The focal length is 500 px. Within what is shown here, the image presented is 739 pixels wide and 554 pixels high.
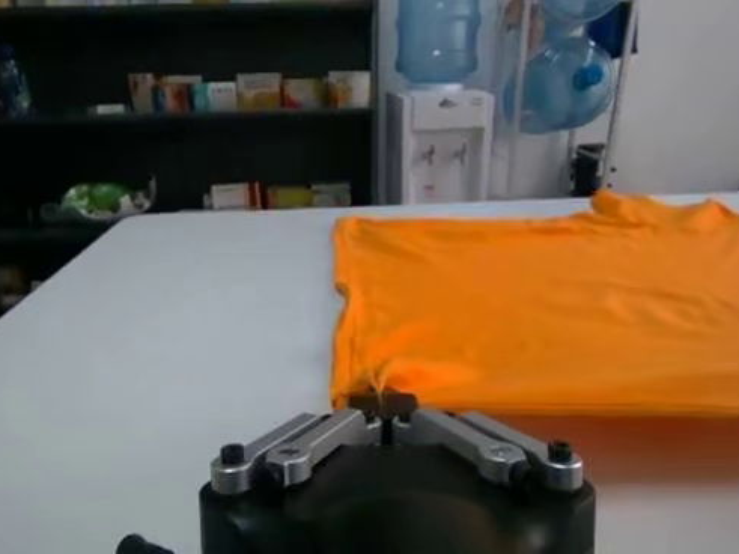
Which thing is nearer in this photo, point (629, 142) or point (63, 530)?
point (63, 530)

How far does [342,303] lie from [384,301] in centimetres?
3.7

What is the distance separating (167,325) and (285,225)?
26.9cm

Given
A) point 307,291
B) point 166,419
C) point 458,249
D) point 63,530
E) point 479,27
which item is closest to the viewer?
point 63,530

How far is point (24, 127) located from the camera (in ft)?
5.752

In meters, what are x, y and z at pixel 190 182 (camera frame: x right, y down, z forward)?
(-0.693, -0.362, 1.891)

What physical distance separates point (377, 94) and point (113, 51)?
3.104ft

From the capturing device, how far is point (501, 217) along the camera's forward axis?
2.140 ft

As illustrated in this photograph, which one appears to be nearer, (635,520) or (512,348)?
(635,520)

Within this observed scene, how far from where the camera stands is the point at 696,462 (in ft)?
0.846

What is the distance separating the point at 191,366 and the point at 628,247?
1.492 ft

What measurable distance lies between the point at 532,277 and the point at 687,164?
2.083m

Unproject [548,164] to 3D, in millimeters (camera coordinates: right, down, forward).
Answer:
(735, -460, 2051)

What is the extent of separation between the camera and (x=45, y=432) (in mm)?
283

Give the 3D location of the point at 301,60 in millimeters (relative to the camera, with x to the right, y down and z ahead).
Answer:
(-246, -779, 1783)

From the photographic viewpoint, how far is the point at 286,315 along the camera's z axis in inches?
16.27

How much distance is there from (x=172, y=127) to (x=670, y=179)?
2046 millimetres

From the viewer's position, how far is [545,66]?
1589 millimetres

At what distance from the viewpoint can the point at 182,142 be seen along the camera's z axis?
6.010ft

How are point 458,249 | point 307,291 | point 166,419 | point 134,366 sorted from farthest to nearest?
point 458,249 > point 307,291 > point 134,366 > point 166,419

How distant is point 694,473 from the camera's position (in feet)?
0.825

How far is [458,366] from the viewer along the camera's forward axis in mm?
328

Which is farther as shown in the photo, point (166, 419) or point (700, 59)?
point (700, 59)
